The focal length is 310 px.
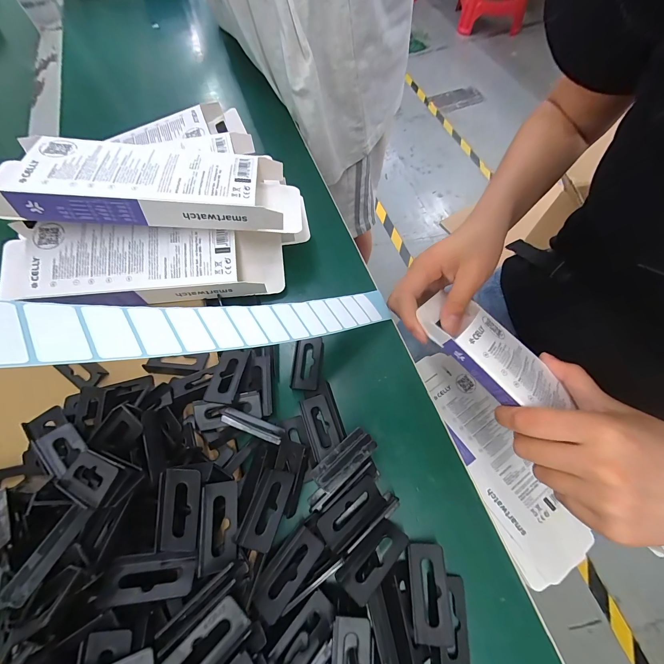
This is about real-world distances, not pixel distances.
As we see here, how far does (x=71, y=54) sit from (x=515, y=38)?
89.79 inches

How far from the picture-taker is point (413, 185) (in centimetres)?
137.5

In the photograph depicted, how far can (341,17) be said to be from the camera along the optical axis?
0.311m

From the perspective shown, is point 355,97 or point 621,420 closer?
point 621,420

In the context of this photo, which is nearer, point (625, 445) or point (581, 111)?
point (625, 445)

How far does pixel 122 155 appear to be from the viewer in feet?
0.806

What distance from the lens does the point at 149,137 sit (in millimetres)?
346

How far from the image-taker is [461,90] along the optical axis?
5.257 ft

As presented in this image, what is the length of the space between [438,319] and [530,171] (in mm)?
187

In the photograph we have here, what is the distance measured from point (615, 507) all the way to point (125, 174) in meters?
0.398

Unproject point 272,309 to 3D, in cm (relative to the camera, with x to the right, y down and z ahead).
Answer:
(-4.0, -1.5, 20.2)

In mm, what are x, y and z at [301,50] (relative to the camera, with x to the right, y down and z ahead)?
(-31, -288, 313)

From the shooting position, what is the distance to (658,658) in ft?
2.365

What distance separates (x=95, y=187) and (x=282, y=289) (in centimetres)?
15.6

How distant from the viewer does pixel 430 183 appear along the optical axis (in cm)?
137.2

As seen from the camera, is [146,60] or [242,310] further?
[146,60]

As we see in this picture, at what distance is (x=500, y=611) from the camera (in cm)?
19.2

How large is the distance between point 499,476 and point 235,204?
0.376 meters

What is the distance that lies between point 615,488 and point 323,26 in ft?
1.515

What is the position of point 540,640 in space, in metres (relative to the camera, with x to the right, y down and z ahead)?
(0.126, 0.187, 0.185)

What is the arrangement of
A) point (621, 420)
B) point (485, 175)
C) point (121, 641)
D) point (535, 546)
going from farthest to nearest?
point (485, 175)
point (535, 546)
point (621, 420)
point (121, 641)

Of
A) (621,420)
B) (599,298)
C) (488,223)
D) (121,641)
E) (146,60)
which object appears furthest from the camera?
(146,60)

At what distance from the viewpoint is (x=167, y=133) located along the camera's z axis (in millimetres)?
337
